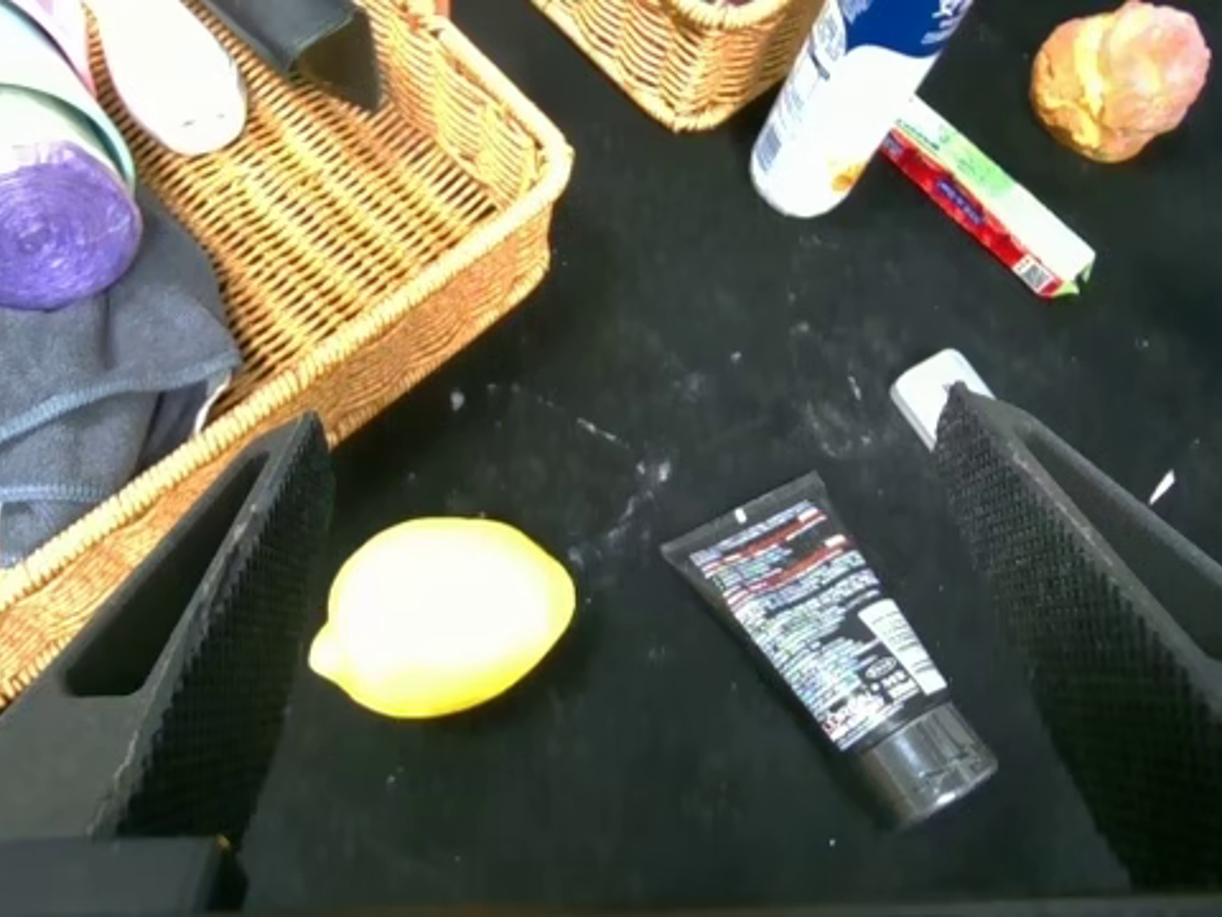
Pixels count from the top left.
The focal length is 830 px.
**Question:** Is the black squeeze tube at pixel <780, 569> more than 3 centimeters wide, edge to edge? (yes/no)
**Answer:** yes

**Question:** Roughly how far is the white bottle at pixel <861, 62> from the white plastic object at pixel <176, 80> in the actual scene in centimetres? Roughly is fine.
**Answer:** 27

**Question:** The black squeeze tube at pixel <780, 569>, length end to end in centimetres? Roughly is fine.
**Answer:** 13

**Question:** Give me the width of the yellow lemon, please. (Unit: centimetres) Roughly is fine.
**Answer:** 7

